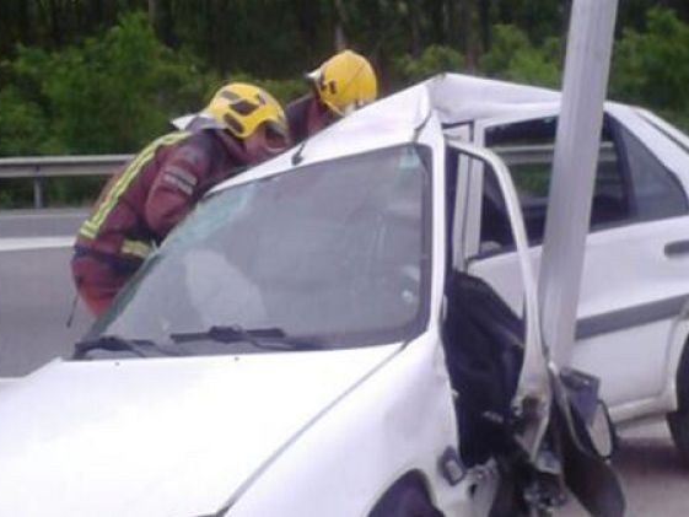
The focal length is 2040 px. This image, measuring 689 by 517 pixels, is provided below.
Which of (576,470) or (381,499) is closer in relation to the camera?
(381,499)

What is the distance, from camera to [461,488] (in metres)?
5.77

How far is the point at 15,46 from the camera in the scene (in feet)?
127

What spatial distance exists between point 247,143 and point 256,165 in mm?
304

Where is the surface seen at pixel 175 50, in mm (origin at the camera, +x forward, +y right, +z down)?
(36342, -3018, -3696)

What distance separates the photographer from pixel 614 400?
7565mm

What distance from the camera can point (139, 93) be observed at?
93.2ft

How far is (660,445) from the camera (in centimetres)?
860

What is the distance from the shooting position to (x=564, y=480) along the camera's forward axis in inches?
249

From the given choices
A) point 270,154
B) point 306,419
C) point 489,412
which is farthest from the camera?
point 270,154

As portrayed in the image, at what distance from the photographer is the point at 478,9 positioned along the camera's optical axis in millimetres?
37697

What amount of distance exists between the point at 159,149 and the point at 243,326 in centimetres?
174

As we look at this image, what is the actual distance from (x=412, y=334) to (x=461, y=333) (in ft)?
2.50

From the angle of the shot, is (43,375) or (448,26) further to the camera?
(448,26)

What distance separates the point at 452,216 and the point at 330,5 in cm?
3232

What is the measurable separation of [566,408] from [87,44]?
25.0m

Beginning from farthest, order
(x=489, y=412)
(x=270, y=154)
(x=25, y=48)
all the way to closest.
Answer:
(x=25, y=48), (x=270, y=154), (x=489, y=412)

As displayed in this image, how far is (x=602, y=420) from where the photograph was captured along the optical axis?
259 inches

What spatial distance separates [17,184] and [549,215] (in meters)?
20.4

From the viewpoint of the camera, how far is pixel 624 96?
29.1 metres

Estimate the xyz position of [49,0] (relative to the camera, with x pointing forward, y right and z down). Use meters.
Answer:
(41.53, -5.99, -5.25)

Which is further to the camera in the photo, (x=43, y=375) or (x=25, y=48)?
(x=25, y=48)

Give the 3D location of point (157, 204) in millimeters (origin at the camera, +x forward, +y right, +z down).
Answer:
(7300, -668, -193)
